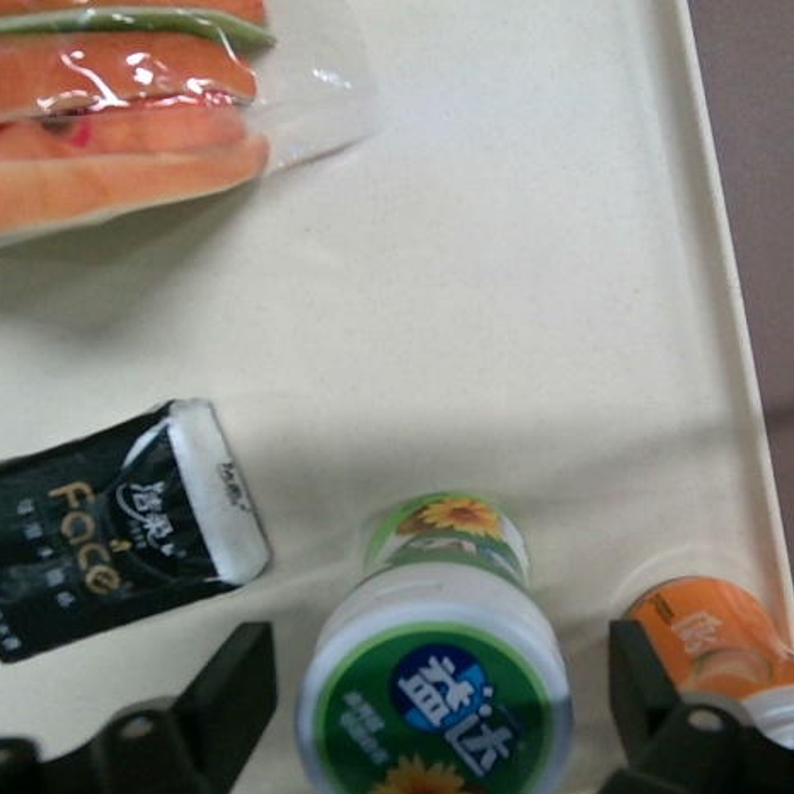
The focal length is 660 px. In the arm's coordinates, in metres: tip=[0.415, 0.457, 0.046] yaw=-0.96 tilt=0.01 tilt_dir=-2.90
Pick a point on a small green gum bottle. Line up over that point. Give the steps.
Small green gum bottle: at (433, 684)
Where the gripper would land: (446, 635)
Gap right in the picture ≈ 0.000 m
Gap up in the picture ≈ 0.007 m (as if seen from straight overhead; perspective puts the point's pixel below the landing spot)
Picture right, in the arm's axes = (cos(yaw), sin(yaw)) = (cos(-0.96), sin(-0.96)) = (0.574, -0.819)
Picture up, in the arm's axes = (-sin(yaw), cos(yaw)) = (0.819, 0.574)
Move = gap right · picture right + gap up · picture up = 0.000 · (0.574, -0.819) + 0.007 · (0.819, 0.574) = (0.006, 0.004) m
Goal = tip + move = (0.415, 0.457) + (0.006, 0.004) = (0.421, 0.461) m
Distance to move = √(0.006² + 0.004²) = 0.007 m
Lined up before the move (within 0.02 m)? 0.007 < 0.02, so yes
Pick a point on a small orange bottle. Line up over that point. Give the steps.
Small orange bottle: at (736, 655)
Where the gripper would land: (446, 635)
Gap right in the picture ≈ 0.073 m
Gap up in the picture ≈ -0.011 m
Picture right, in the arm's axes = (cos(yaw), sin(yaw)) = (cos(-0.96), sin(-0.96)) = (0.574, -0.819)
Picture up, in the arm's axes = (-sin(yaw), cos(yaw)) = (0.819, 0.574)
Move = gap right · picture right + gap up · picture up = 0.073 · (0.574, -0.819) + (-0.011) · (0.819, 0.574) = (0.033, -0.066) m
Goal = tip + move = (0.415, 0.457) + (0.033, -0.066) = (0.448, 0.391) m
Distance to move = √(0.033² + (-0.066)²) = 0.074 m
Lined up before the move (within 0.02 m)? 0.074 ≥ 0.02, so no
